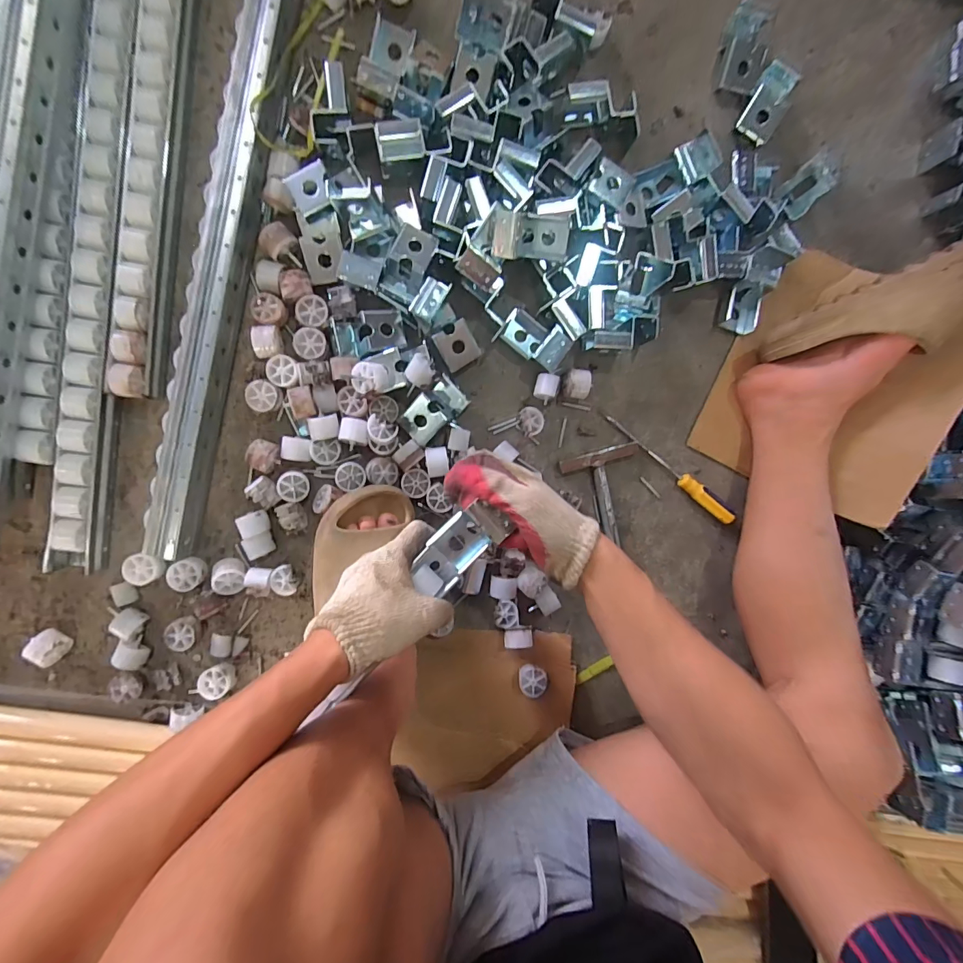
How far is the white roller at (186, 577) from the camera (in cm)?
52.0
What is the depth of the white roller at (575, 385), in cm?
55.7
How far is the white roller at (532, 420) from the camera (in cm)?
55.8
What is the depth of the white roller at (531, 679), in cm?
55.6
